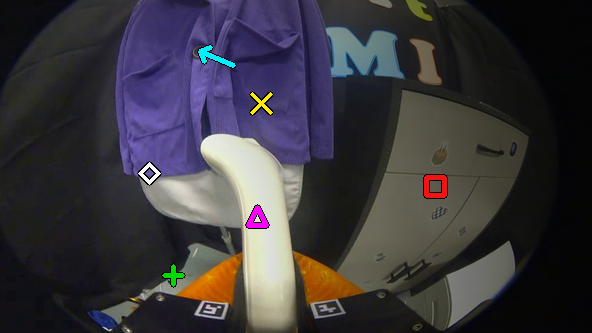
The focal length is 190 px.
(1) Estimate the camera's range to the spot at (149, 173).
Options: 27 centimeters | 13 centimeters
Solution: 27 centimeters
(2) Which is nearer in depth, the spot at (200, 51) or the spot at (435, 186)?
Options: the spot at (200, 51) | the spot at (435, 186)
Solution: the spot at (200, 51)
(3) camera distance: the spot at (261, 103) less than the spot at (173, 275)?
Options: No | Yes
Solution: Yes
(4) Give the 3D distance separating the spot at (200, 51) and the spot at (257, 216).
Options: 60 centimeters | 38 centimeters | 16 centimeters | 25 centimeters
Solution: 25 centimeters
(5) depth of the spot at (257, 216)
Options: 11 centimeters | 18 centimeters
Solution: 11 centimeters
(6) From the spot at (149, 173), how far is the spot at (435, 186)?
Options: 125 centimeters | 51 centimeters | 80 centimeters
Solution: 51 centimeters
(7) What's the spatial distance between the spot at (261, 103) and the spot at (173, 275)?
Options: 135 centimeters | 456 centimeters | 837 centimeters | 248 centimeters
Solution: 135 centimeters
